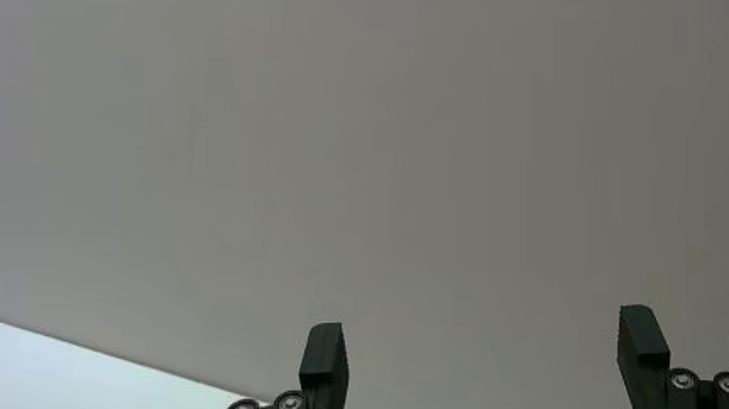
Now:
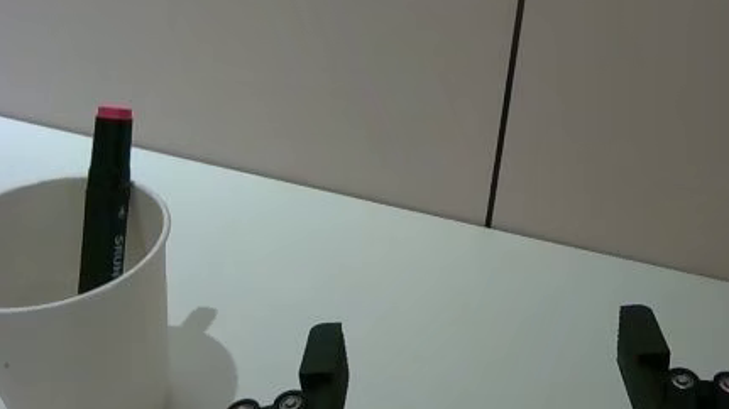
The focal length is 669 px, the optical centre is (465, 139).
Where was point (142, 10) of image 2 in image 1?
[316, 261]
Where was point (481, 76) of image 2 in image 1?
[709, 346]
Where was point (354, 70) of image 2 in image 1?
[550, 332]
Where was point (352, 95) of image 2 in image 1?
[547, 360]
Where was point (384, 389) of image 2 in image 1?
out of view
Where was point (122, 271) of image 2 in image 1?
out of view
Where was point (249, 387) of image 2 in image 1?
out of view
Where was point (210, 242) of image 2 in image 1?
out of view
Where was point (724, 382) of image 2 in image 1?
on the gripper
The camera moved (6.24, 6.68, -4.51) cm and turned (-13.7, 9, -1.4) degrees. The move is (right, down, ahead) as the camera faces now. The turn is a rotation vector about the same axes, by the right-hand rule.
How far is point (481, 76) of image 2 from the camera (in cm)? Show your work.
Match in image 1: (709, 346)
Lens distortion: small
With the camera's turn undone = (709, 346) rotated by (13.7, -9, 1.4) degrees = (585, 179)
Shift in x = 585 - 481 = 104 px
Pixels from centre = 585 - 465 = 120 px
Depth = (focal length · move right - pixels from centre · move ahead) / shift = (669 · 6.24 - 120 · (-4.51)) / 104 = (4174.56 - (-541.2)) / 104 = 4715.76 / 104 = 45.3 cm
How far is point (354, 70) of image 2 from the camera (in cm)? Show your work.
Match in image 1: (550, 332)
Lens distortion: small
With the camera's turn undone = (550, 332) rotated by (13.7, -9, 1.4) degrees = (440, 167)
Shift in y = 167 - 70 = 97 px
Pixels from centre = 167 - 139 = 28 px
Depth = (focal length · move down - pixels from centre · move ahead) / shift = (669 · 6.68 - 28 · (-4.51)) / 97 = (4468.92 - (-126.28)) / 97 = 4595.2 / 97 = 47.4 cm
